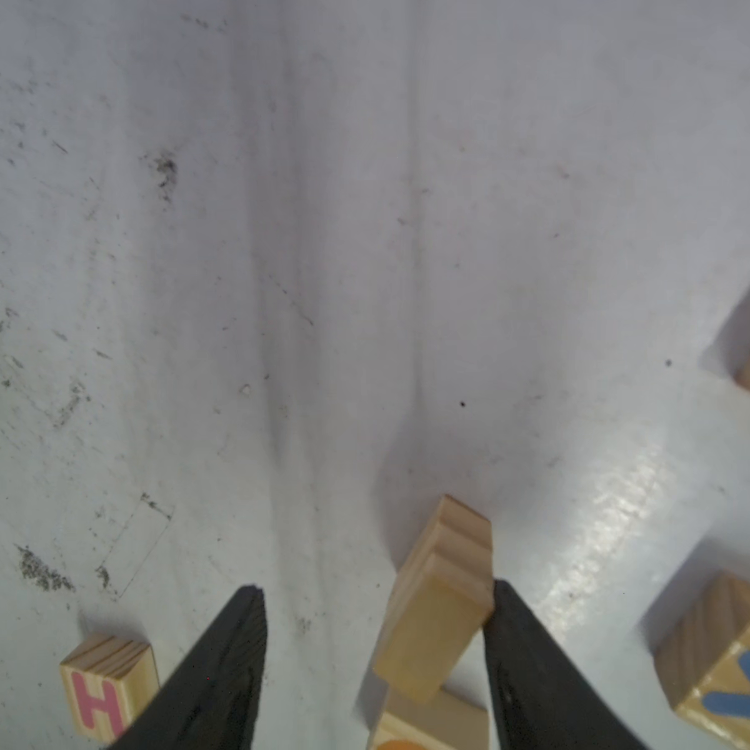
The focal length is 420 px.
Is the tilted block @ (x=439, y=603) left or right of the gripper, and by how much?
1.4 cm to the right
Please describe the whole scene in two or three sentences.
The photo looks down on a pale, scuffed surface marked with dark specks and faint streaks. Several wooden blocks lie towards the bottom and right edges, some of them bearing coloured markings. Two dark gripper fingers reach in from the bottom edge, on either side of a plain wooden piece.
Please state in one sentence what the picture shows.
The picture shows a dark two-fingered gripper above a scuffed, light-coloured surface with several wooden blocks on it.
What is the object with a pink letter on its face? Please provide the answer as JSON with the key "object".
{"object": "wooden letter block"}
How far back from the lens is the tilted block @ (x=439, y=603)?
roughly 8.8 cm
